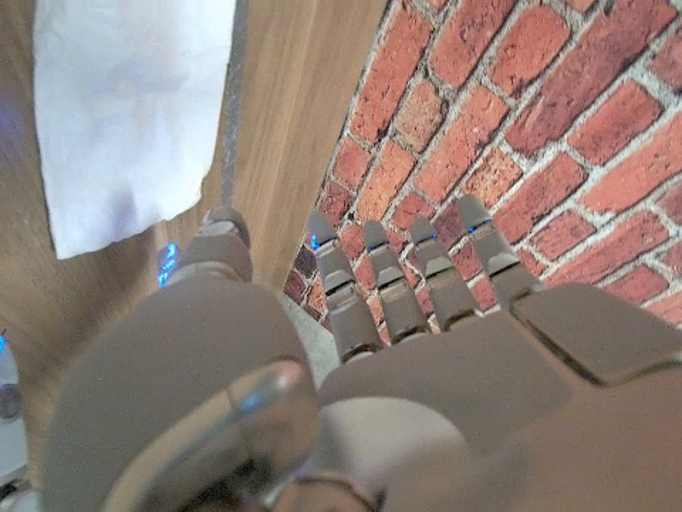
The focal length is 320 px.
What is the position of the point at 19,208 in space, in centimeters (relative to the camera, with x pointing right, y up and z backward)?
(-18.2, 2.5, -20.5)

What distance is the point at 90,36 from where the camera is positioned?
19.0 centimetres

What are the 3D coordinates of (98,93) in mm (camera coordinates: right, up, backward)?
(-143, 89, -211)

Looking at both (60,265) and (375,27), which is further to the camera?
(375,27)

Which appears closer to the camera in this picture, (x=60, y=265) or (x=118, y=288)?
(x=60, y=265)

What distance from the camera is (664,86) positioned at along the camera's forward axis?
326mm

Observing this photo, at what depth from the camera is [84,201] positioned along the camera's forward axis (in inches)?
9.52

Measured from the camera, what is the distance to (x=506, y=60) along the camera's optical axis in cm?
37.8

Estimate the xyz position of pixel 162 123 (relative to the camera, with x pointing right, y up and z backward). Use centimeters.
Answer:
(-13.7, 9.5, -27.0)

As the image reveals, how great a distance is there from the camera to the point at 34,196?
210mm

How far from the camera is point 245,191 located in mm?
481

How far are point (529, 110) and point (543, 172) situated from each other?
9.0cm

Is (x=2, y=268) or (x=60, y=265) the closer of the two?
(x=2, y=268)

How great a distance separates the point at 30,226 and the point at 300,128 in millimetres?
402

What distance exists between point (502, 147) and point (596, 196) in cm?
15.6

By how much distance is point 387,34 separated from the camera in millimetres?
420

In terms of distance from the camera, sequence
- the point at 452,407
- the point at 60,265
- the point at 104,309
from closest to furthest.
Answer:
the point at 452,407 → the point at 60,265 → the point at 104,309

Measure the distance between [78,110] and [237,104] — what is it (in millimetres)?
166

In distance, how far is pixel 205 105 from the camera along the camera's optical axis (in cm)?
30.5

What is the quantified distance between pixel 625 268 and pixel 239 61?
61.8cm

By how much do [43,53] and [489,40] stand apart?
0.412 meters

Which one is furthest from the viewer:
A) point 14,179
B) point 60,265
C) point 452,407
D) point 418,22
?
point 418,22

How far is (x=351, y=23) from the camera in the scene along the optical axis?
1.416ft
